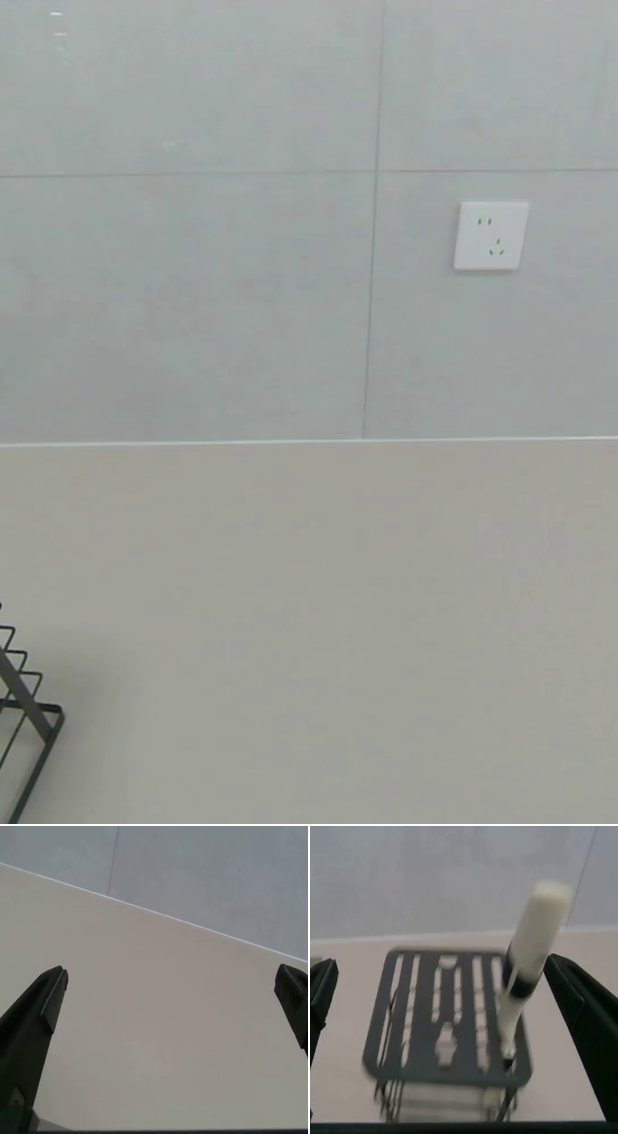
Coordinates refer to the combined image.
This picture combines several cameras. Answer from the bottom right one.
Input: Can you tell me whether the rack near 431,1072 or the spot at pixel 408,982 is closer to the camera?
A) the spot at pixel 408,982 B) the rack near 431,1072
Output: B) the rack near 431,1072
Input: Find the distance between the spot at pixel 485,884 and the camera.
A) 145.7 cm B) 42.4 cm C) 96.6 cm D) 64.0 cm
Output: D) 64.0 cm
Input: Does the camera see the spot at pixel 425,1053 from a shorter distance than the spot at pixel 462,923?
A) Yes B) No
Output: A) Yes
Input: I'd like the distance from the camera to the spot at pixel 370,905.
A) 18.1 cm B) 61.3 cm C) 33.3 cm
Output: B) 61.3 cm
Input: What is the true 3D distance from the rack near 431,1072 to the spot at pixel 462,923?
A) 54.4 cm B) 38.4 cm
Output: A) 54.4 cm
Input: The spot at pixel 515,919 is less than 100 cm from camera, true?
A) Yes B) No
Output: A) Yes
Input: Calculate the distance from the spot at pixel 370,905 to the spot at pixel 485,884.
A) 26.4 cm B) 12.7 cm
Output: A) 26.4 cm
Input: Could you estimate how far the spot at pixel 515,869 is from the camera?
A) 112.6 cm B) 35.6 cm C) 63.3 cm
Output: C) 63.3 cm
